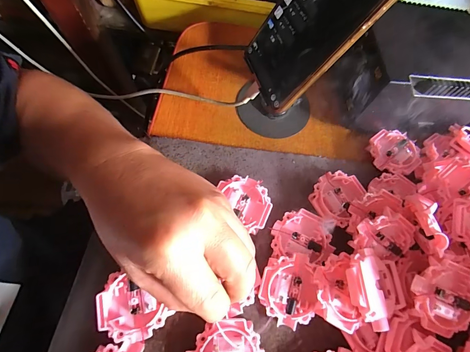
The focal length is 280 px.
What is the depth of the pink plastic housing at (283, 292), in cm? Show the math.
Edges: (294, 254), (294, 331)
True size ≈ 6.1 cm
Apparent size = 331 - 254 = 77 px
Depth = focal length · true size / apparent size = 280 · 6.1 / 77 = 22.2 cm
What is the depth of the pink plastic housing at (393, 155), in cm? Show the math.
Edges: (367, 149), (419, 149)
True size ≈ 5.6 cm
Apparent size = 419 - 367 = 52 px
Depth = focal length · true size / apparent size = 280 · 5.6 / 52 = 30.2 cm
